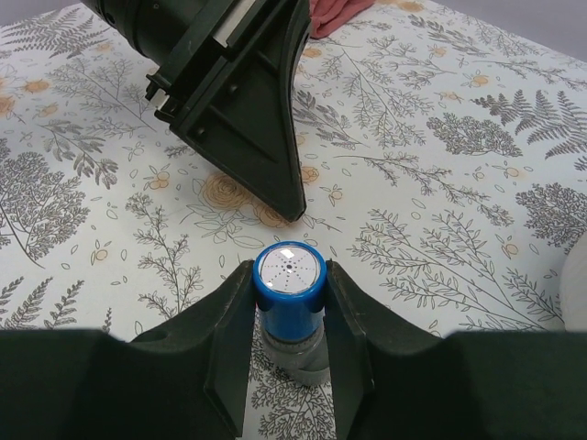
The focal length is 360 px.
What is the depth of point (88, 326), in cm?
19.8
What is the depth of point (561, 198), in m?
0.252
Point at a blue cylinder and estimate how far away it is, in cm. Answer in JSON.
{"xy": [288, 269], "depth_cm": 13.0}
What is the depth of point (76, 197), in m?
0.254
